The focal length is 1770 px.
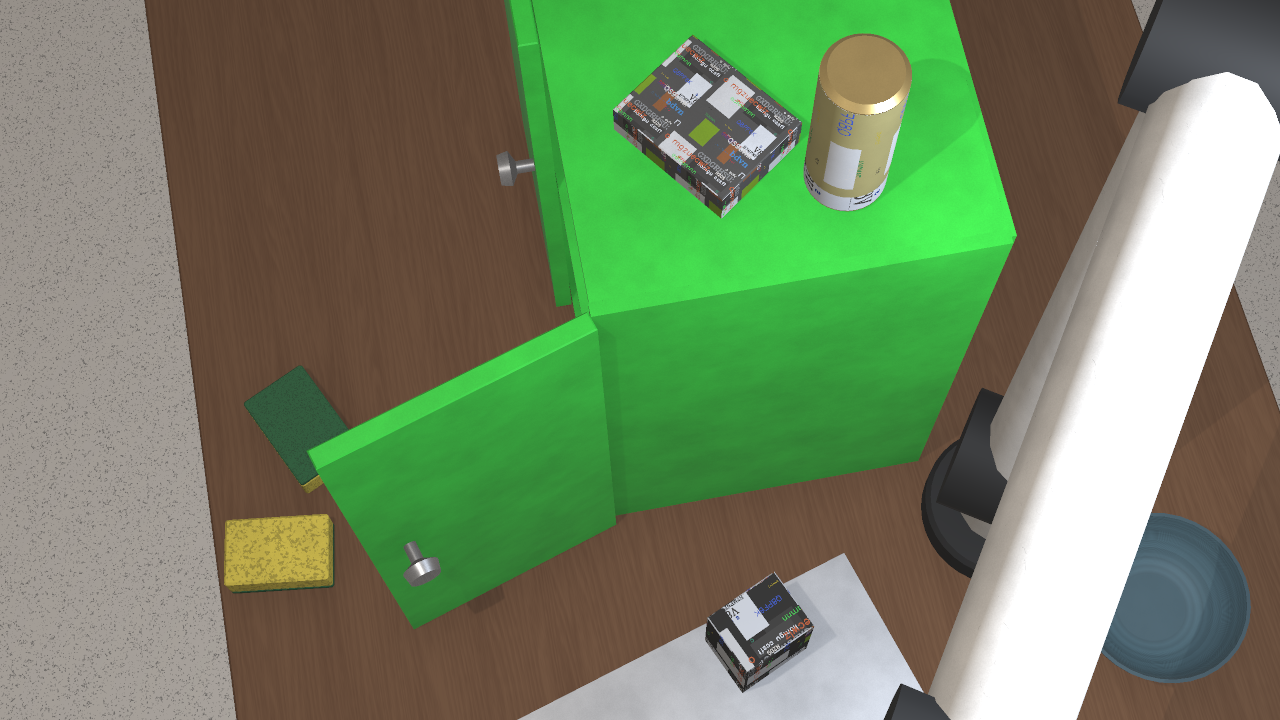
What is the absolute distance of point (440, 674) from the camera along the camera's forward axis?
147.6 cm

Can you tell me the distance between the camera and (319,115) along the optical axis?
1666 millimetres

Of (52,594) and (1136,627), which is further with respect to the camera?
(52,594)

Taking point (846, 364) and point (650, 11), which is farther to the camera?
point (846, 364)

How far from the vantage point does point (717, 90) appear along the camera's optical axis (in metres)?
1.127

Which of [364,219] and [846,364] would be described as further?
[364,219]

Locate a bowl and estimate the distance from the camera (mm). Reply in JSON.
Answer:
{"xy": [1179, 604], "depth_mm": 1485}

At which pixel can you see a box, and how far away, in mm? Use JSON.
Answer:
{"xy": [758, 632], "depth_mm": 1396}

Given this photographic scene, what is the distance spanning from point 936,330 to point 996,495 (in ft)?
0.636

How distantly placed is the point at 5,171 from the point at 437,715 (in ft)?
4.332

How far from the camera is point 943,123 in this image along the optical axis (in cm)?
114.8

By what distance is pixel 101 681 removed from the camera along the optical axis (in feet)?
7.158

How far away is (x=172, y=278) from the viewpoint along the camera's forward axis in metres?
2.374

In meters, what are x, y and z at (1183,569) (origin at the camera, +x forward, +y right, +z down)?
(1.492, 0.457, 0.176)

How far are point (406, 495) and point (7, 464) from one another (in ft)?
4.191

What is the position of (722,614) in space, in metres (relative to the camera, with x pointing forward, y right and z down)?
(1.401, 0.065, 0.201)

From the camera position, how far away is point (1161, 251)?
942mm

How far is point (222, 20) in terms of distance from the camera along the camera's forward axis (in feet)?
5.593

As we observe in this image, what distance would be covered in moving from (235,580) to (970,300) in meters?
0.664
